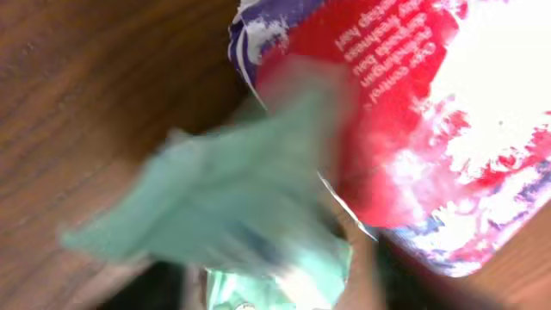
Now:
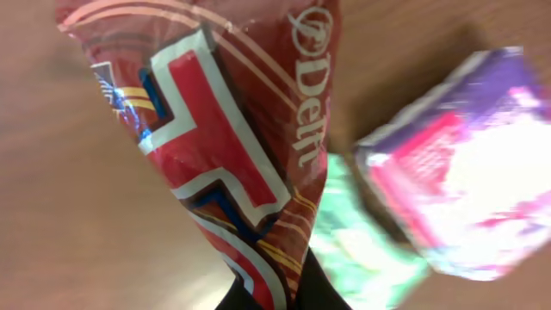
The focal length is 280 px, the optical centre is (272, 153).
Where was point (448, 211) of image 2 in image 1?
[420, 166]
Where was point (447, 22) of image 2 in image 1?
out of view
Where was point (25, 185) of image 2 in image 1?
out of view
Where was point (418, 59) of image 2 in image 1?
out of view
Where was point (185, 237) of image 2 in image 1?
out of view
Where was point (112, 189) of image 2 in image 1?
out of view
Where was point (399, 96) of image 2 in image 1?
out of view
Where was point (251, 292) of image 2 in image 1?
on the gripper
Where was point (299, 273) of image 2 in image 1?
on the gripper
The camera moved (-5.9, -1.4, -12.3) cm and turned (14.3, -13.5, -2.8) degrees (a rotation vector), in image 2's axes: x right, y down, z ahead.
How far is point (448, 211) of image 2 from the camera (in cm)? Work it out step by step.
Same point in image 1: (420, 166)
Lens distortion: small
Without the rotation = (420, 166) rotated by (-14.3, 13.5, 2.8) degrees = (527, 259)
Disparity in x = 527 - 448 = 79 px
Pixels from centre = 527 - 272 = 255 px
Depth = (focal length * move right - pixels from centre * move ahead) / disparity = (280 * (-5.9) - 255 * (-12.3)) / 79 = (-1652 - (-3136.5)) / 79 = 1484.5 / 79 = 18.8 cm
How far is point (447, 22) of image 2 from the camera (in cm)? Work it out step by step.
Same point in image 1: out of view, so can't triangulate
Depth by eye: about 24.5 cm
